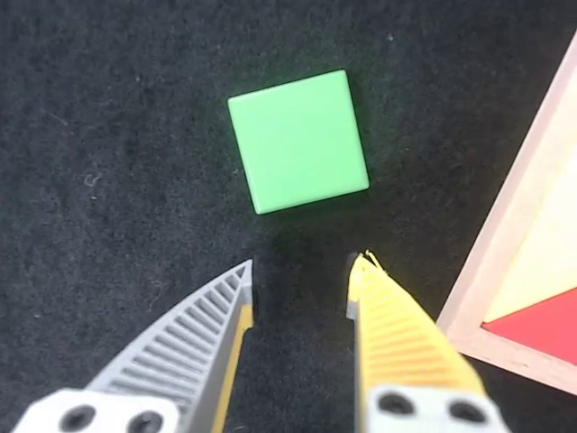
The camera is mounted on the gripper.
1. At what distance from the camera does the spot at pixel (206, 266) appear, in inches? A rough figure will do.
Estimated at 5 in.
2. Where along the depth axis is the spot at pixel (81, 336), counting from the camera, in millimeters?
The spot at pixel (81, 336) sits about 141 mm away.
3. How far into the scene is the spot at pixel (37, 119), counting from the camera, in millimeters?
I'd say 128 mm.
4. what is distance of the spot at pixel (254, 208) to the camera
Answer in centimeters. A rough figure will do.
That's 13 cm.
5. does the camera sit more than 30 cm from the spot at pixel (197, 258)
no
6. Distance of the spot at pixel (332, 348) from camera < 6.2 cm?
no
